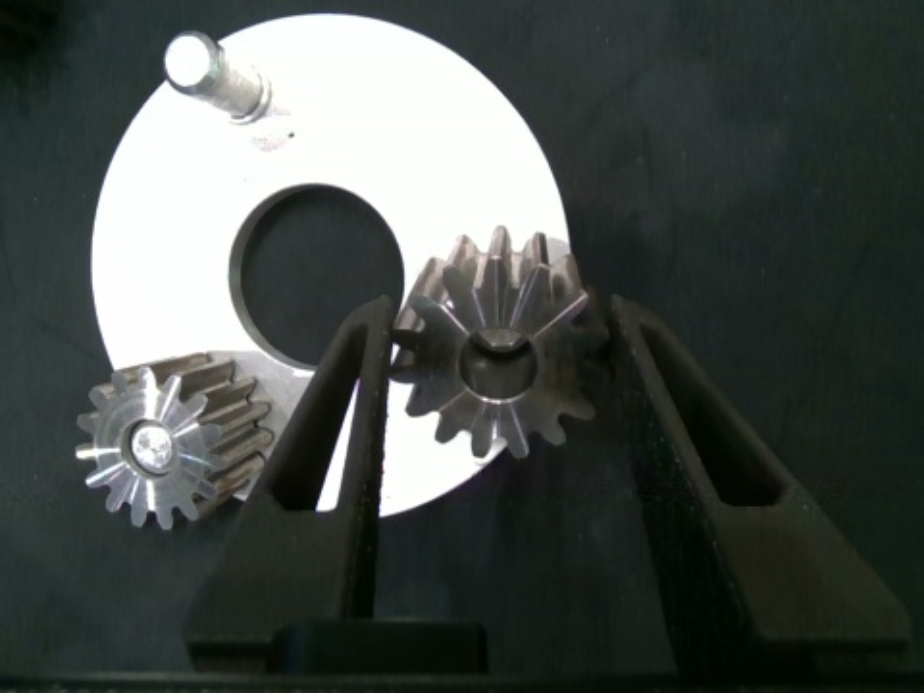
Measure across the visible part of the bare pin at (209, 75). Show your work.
Actual size ~ 2.8 cm
Opposite edges: (168, 45), (259, 113)
Size in the image = sqrt((259 - 168)**2 + (113 - 45)**2) = 114 px
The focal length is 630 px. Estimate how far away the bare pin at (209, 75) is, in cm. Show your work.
Distance from the camera = focal length * actual size / size in the image = 630 * 2.8 / 114 = 15.5 cm
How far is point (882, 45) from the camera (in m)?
0.148
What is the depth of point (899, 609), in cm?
6.5
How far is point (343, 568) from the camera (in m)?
0.070
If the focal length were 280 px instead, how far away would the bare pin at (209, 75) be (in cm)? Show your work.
Distance from the camera = focal length * actual size / size in the image = 280 * 2.8 / 114 = 6.9 cm
